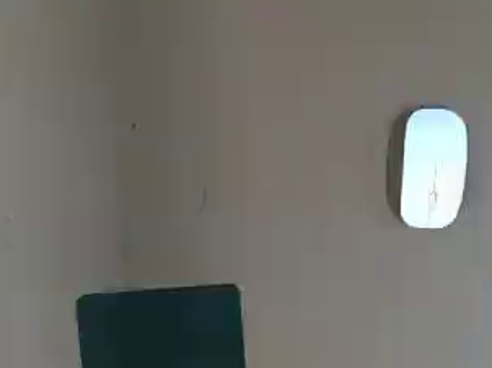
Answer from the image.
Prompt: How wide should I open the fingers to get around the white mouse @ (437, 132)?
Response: 5.9 centimetres

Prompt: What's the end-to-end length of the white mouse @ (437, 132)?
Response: 11.3 centimetres

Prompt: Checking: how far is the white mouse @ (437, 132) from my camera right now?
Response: 58.5 centimetres

